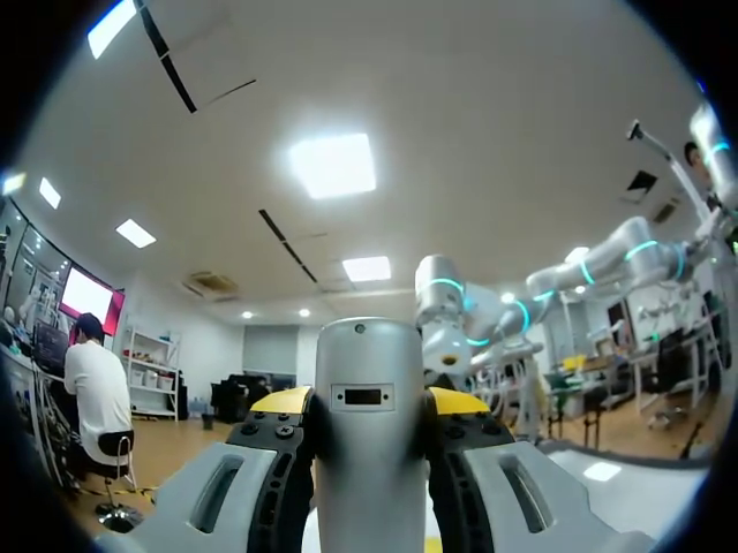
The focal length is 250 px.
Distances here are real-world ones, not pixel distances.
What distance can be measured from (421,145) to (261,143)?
1.236 meters

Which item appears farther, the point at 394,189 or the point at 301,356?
the point at 301,356

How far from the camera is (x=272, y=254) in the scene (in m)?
2.924

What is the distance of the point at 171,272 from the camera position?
3.075 meters

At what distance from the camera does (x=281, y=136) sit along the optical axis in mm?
1473

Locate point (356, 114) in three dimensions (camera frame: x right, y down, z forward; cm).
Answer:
(-12.6, -117.9, 138.6)

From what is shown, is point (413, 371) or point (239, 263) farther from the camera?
point (239, 263)

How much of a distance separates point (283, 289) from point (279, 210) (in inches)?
77.23

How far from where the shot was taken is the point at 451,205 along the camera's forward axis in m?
2.283

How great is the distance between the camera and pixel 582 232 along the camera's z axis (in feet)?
8.078

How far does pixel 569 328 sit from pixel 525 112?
400.3 centimetres

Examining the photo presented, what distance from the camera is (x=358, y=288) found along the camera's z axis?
402.4cm

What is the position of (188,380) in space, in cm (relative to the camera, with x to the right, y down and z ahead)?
(-376.7, 193.1, 358.9)

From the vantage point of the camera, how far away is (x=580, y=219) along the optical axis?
2233mm

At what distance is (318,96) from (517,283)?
4.214 m

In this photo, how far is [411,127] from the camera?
1490 millimetres

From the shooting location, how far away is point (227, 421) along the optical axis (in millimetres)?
3947

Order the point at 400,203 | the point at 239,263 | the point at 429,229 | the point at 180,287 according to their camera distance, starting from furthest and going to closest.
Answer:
the point at 180,287
the point at 239,263
the point at 429,229
the point at 400,203

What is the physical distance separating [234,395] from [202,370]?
904 mm

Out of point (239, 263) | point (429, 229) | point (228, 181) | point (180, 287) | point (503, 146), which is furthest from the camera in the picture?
point (180, 287)

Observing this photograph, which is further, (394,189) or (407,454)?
(394,189)

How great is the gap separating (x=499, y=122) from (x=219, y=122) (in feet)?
6.819

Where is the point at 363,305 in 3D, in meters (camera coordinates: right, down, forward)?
(-0.210, 0.383, 4.526)
